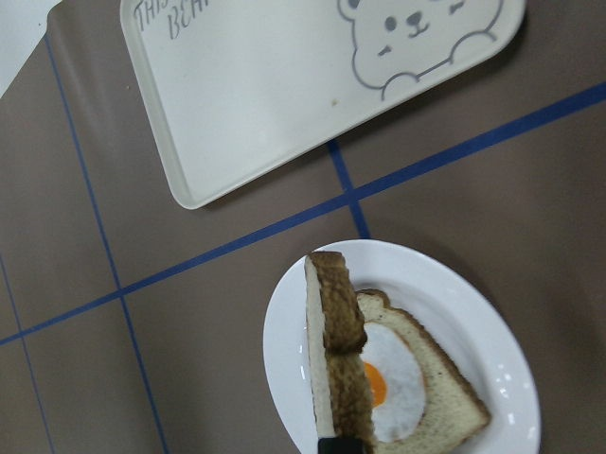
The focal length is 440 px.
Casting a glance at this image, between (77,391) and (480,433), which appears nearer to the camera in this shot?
(480,433)

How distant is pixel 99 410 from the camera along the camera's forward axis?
2.284 ft

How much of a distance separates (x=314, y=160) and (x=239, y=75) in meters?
0.12

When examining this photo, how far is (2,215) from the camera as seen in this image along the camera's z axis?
2.757 ft

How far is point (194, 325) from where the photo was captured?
51.8 centimetres

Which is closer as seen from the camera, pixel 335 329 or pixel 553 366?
pixel 335 329

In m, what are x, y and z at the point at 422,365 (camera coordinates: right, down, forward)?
(0.087, 0.103, 0.321)

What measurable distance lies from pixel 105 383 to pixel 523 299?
61.9cm

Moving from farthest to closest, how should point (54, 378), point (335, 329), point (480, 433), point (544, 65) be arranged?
point (54, 378) > point (480, 433) > point (544, 65) > point (335, 329)

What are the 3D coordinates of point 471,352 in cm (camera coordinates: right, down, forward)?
(11.4, 8.7, 29.9)

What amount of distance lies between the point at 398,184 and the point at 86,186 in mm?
483

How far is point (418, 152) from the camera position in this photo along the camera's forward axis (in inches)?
12.89

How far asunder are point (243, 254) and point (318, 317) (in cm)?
32.1

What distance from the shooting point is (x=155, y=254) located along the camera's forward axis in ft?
1.80

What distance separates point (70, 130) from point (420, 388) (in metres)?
0.59

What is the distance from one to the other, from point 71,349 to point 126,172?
14.15 inches

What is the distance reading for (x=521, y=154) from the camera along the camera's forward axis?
0.936 feet

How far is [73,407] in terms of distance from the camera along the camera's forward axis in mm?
754

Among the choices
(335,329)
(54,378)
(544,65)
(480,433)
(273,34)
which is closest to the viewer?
(335,329)

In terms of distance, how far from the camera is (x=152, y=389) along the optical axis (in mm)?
592

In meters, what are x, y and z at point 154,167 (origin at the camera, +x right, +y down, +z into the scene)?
(-0.180, -0.069, 0.526)

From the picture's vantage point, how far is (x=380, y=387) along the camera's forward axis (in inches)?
13.21

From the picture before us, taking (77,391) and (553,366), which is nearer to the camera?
(553,366)
